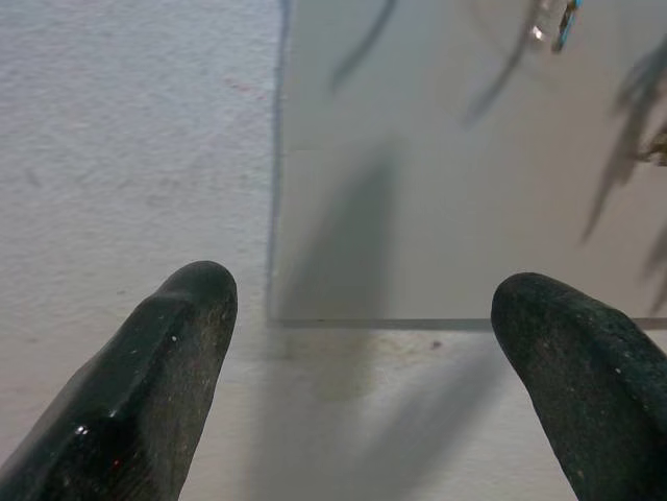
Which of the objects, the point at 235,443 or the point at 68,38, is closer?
the point at 68,38

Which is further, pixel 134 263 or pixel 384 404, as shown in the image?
pixel 384 404

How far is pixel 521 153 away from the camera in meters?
0.189

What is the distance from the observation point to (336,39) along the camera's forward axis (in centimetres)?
16.2

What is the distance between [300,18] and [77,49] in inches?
3.26

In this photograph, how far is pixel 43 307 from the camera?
188 mm

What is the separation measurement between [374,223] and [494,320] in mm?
99

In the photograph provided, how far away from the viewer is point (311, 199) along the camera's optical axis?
0.609ft

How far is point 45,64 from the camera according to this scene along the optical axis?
0.154 meters

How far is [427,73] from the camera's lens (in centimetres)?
17.1

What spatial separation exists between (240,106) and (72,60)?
0.062m

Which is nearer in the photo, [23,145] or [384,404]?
[23,145]

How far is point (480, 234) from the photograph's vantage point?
7.97 inches

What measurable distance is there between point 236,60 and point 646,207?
205mm

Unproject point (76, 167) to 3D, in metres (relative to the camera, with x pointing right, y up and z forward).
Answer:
(-0.105, 0.033, 0.168)

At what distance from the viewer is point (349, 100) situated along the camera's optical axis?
0.563 ft

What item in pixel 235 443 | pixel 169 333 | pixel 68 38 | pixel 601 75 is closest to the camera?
pixel 169 333

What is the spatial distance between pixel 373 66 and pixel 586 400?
0.463 ft

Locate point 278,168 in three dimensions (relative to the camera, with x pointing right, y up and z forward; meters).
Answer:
(-0.025, 0.034, 0.179)

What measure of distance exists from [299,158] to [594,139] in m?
0.134

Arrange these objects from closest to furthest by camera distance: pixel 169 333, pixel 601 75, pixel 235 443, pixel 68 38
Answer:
pixel 169 333 < pixel 68 38 < pixel 601 75 < pixel 235 443

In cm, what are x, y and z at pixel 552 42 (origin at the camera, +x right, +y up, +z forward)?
(8.9, 8.5, 17.2)

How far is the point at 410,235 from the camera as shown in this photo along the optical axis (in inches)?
7.80
